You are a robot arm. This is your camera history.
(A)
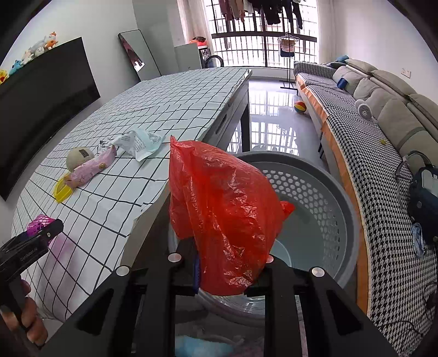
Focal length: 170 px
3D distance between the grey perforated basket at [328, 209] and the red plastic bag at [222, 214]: 25 cm
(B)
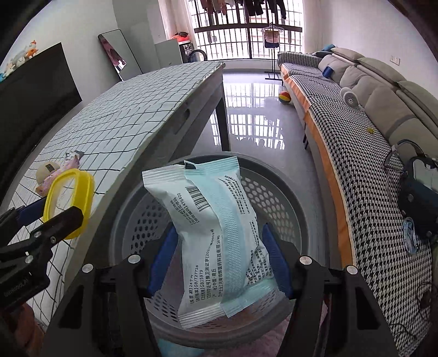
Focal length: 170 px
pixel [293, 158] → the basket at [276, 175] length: 117 cm
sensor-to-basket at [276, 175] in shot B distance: 22 cm
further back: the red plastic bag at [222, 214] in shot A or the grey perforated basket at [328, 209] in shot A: The grey perforated basket
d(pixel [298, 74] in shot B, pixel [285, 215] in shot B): 195 cm
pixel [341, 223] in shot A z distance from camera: 20 cm
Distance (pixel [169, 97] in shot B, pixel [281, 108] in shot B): 178 cm
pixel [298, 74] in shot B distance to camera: 142 cm
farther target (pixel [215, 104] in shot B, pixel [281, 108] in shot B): Pixel [281, 108] in shot B
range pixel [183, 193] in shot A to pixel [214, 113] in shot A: 32 cm
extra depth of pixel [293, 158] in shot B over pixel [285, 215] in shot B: 102 cm
